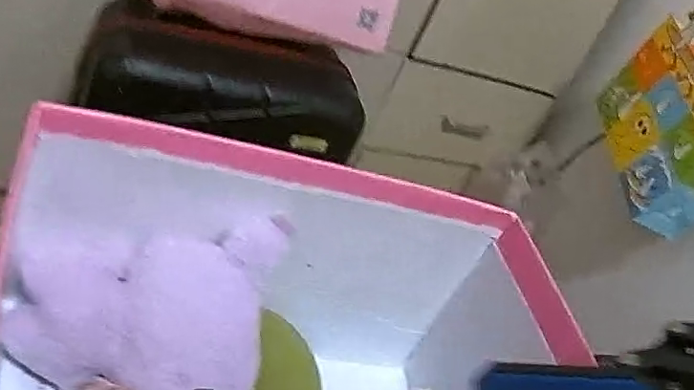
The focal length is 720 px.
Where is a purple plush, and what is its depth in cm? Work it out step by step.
Pixel: (162, 316)
Endpoints: (18, 303), (258, 346)
Size in pixels = sqrt((258 - 18)^2 + (346 - 303)^2) = 244 px
True size ≈ 9.4 cm
Distance = focal length * true size / size in pixels = 720 * 9.4 / 244 = 27.7 cm
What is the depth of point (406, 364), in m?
0.345
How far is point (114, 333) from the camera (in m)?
0.251
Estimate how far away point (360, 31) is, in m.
0.863
